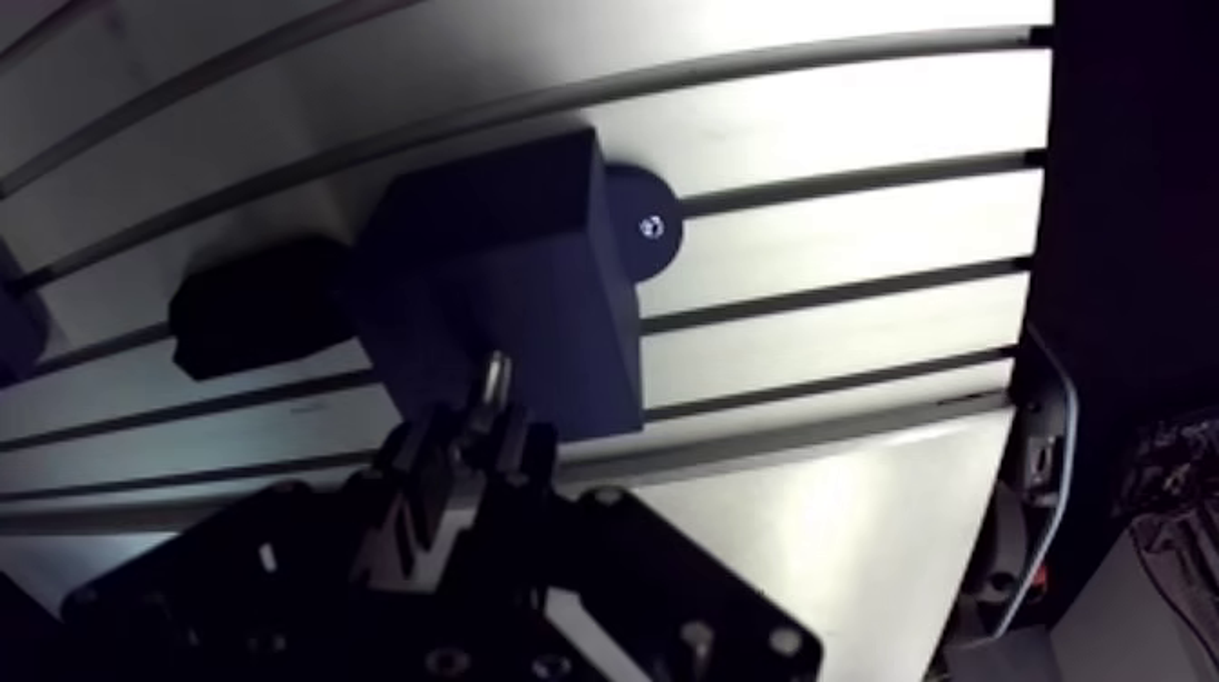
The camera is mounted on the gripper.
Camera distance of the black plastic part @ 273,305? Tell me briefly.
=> 10.0 inches from the camera.
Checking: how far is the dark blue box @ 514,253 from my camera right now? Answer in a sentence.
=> It's 7.0 inches away.
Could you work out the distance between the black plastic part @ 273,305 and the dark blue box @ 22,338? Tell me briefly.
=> roughly 6.5 inches
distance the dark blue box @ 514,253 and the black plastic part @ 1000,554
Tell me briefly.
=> Estimated: 14.1 inches.
